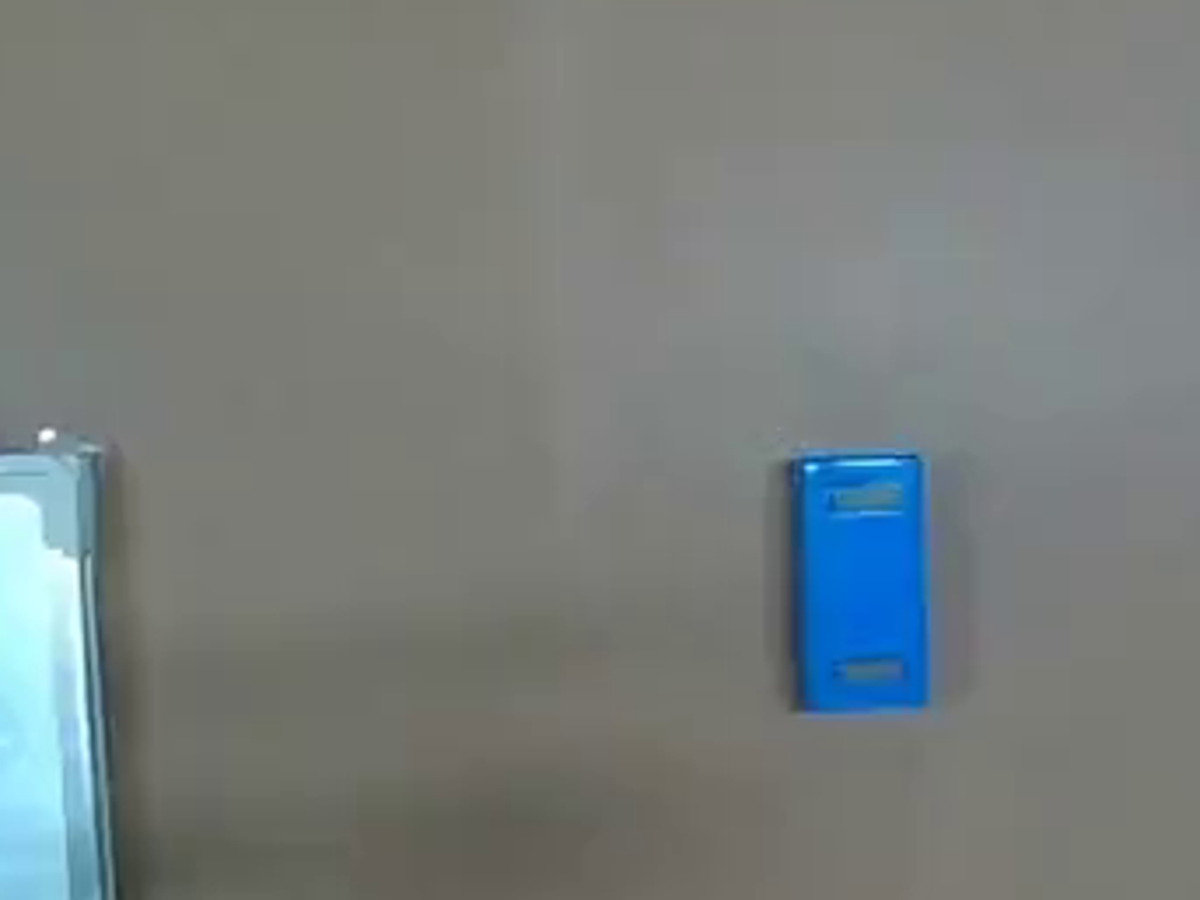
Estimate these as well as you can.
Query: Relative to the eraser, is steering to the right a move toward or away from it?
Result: Toward
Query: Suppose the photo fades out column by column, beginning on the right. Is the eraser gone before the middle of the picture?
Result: Yes
